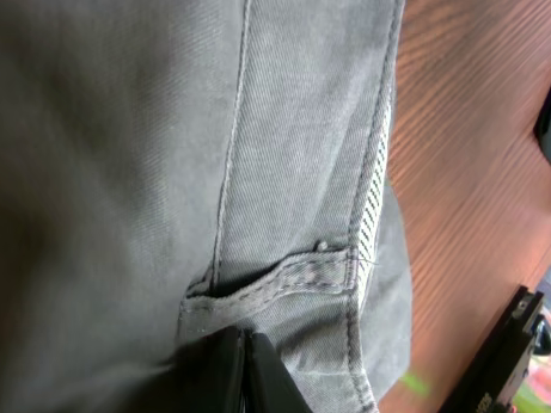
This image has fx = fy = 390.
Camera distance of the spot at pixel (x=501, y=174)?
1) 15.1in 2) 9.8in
2
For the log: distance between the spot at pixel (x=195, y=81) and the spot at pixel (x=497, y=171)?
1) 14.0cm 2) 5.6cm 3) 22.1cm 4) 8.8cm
3
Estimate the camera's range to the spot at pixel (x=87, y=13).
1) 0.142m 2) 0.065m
2
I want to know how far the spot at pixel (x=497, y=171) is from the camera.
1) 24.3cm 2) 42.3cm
1
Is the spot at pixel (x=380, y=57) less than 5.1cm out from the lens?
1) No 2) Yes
1
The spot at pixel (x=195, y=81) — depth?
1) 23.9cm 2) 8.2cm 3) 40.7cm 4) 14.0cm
2
